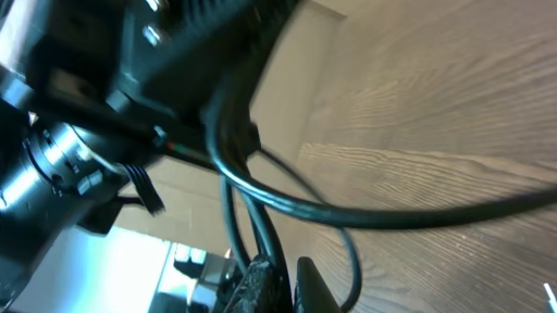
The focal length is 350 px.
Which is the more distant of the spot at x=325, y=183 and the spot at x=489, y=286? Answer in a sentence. Comparing the spot at x=325, y=183 with the spot at x=489, y=286, the object at greater depth is the spot at x=325, y=183.
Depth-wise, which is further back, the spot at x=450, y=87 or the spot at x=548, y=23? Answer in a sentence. When the spot at x=450, y=87 and the spot at x=548, y=23 are compared by camera distance, the farther is the spot at x=450, y=87.
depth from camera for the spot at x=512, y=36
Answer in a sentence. The z-distance from the camera to the spot at x=512, y=36 is 35.8 centimeters.
